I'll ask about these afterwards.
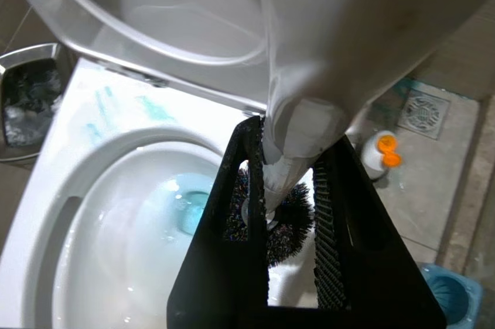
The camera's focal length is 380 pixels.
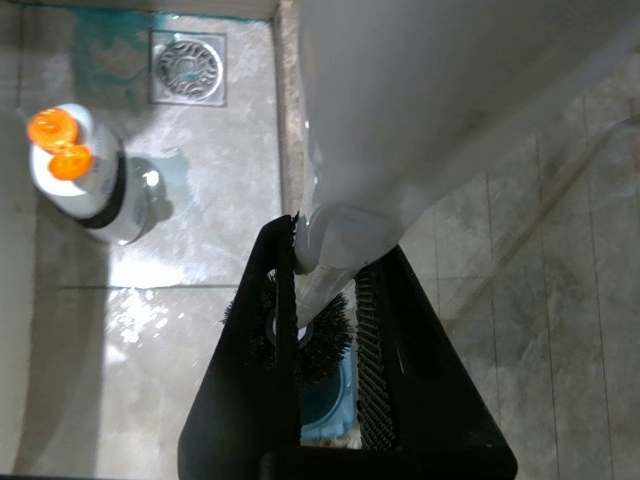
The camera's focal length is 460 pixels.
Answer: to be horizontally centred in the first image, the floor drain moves left.
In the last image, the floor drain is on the left.
